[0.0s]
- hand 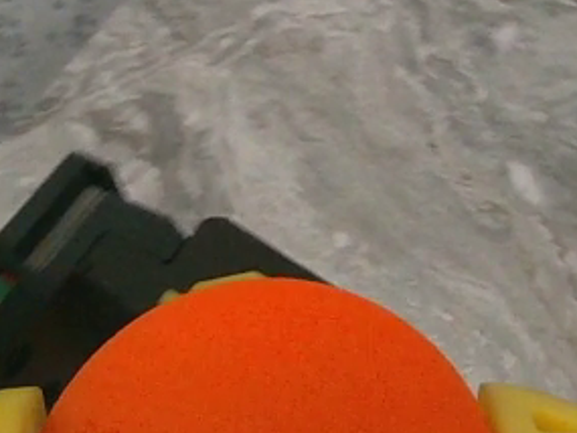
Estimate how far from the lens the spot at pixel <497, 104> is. about 49.1 centimetres
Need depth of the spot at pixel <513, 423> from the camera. about 8.7 centimetres
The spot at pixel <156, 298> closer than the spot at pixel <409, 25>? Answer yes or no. yes
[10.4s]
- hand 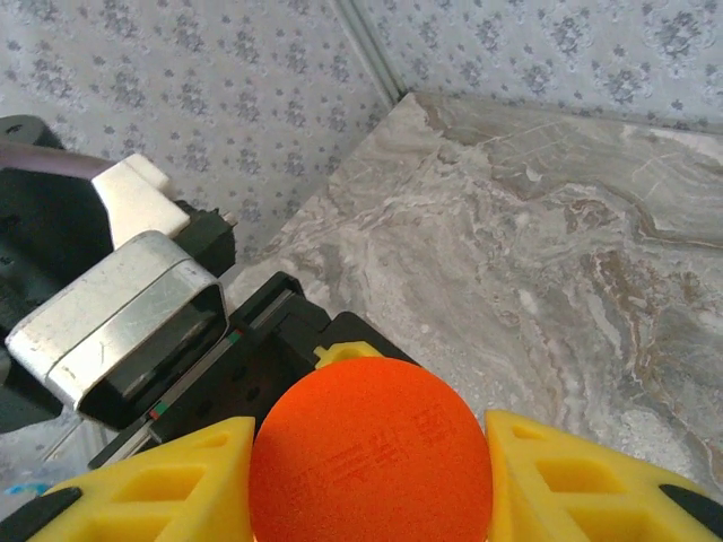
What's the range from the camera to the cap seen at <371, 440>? about 8.4 centimetres
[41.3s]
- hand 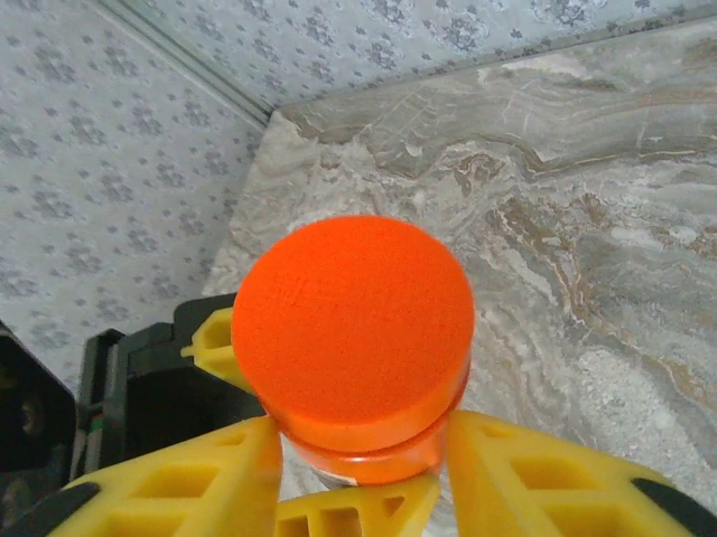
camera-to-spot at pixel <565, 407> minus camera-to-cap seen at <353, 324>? about 24.6 centimetres
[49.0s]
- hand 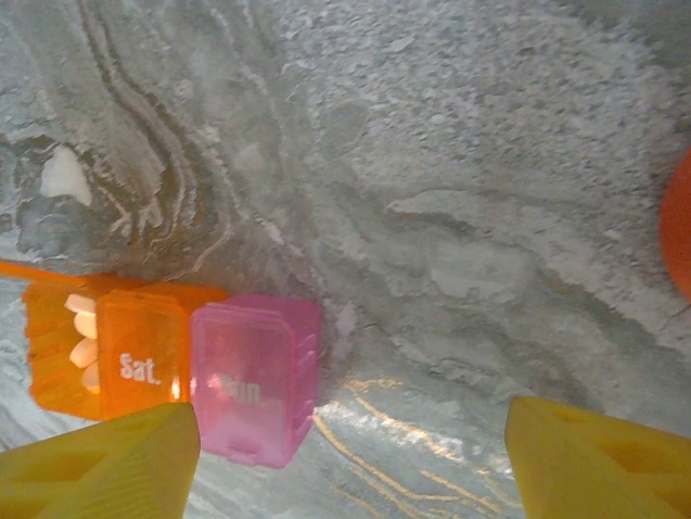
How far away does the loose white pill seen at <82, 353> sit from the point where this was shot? about 12.9 centimetres
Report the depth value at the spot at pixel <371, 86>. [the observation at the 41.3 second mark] about 64.2 centimetres
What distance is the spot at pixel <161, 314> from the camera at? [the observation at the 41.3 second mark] about 73.0 centimetres
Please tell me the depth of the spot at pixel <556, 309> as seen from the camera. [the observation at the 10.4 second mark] about 43.3 centimetres
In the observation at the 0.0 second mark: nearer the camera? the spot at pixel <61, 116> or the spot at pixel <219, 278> the spot at pixel <219, 278>
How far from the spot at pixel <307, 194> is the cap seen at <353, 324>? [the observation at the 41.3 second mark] about 55.6 centimetres
